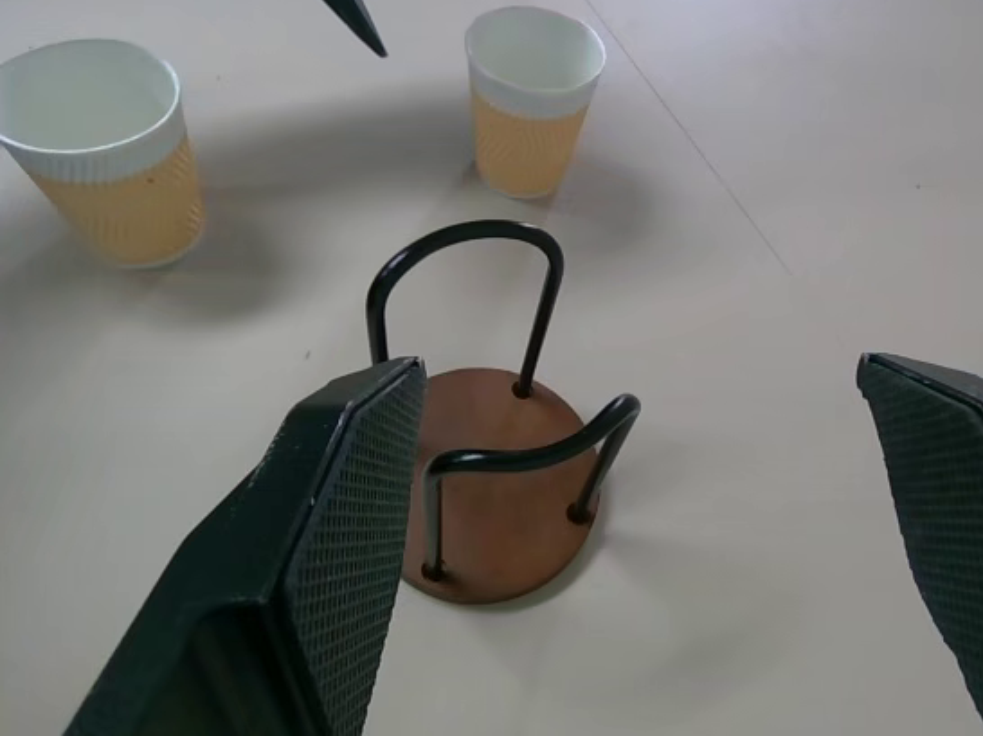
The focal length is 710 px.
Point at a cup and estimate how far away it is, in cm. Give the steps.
Position in the image: (90, 107)
Edges: (75, 42), (120, 266)
Size in pixels = √((120 - 75)² + (266 - 42)²) = 228 px
Physical size ≈ 10.0 cm
Distance = focal length · physical size / size in pixels = 710 · 10.0 / 228 = 31.1 cm
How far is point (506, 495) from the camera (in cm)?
30.1
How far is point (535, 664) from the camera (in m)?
0.27
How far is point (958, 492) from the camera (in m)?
0.08
